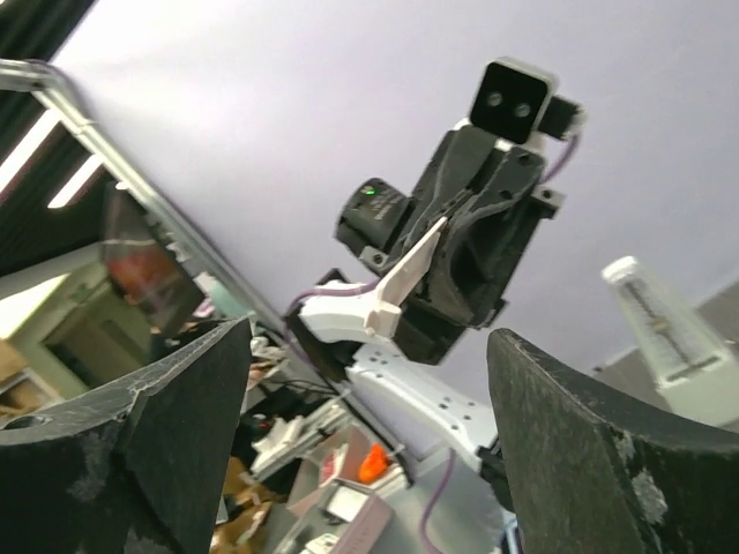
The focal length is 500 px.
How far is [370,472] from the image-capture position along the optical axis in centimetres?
99.3

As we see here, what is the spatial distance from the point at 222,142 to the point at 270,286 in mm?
248

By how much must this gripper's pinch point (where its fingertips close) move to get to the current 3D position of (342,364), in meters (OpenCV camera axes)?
(-0.033, 0.092, 0.476)

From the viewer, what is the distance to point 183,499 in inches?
3.90

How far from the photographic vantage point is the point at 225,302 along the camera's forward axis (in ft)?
2.801

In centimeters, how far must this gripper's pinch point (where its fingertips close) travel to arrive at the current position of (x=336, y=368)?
48.8

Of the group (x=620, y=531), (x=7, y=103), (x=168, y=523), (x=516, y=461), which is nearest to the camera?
(x=620, y=531)

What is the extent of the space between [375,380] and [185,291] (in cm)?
35.6

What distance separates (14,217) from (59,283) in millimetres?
808

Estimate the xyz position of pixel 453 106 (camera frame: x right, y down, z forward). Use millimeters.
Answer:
(123, -251, 732)

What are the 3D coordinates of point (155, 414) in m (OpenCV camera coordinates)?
(-0.037, 0.024, 0.087)

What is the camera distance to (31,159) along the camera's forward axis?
127.68 inches

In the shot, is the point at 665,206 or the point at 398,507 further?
the point at 398,507

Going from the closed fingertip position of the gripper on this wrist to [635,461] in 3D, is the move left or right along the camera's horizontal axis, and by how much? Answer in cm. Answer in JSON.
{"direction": "right", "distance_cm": 3.6}

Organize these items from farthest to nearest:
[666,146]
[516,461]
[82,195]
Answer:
1. [82,195]
2. [666,146]
3. [516,461]

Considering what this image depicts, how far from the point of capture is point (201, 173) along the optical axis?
2.678 ft

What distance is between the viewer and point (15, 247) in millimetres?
3915

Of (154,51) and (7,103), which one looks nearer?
(154,51)

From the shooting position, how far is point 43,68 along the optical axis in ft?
2.490

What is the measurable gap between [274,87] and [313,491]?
2.590 feet

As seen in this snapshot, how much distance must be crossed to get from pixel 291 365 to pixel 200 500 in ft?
2.580

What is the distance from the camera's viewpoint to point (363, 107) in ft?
2.462

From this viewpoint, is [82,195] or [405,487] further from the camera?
[82,195]

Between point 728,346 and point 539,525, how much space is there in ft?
1.818

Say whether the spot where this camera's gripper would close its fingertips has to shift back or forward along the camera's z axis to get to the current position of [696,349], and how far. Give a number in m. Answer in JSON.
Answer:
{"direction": "forward", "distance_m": 0.384}

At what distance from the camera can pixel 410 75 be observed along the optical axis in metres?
0.728

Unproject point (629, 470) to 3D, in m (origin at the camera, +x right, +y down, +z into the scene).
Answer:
(0.035, 0.026, 0.066)
